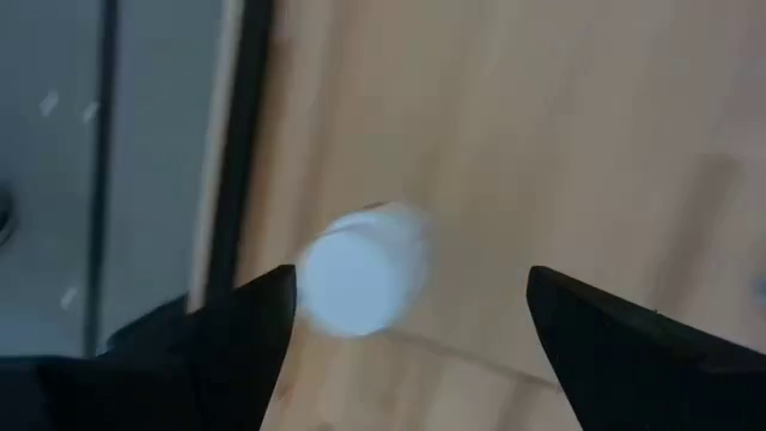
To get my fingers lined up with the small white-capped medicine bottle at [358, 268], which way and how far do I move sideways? 0.021 metres to the left.
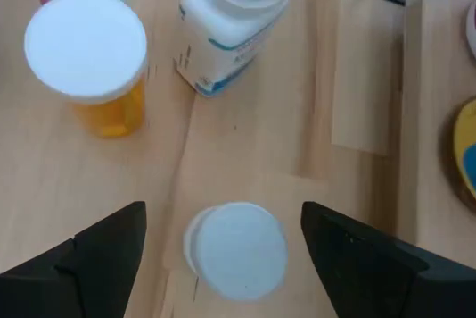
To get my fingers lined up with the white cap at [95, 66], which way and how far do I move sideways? 0.049 metres to the left.
